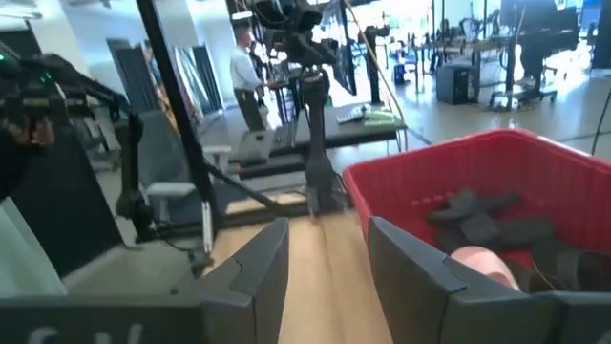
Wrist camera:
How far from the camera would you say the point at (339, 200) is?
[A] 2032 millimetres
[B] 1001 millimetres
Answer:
B
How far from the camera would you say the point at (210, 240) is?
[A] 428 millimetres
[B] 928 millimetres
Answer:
B
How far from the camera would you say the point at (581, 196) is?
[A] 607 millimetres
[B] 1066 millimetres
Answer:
A
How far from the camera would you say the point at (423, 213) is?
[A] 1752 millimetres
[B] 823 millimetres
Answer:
B
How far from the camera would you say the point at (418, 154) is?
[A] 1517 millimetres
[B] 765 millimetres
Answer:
B
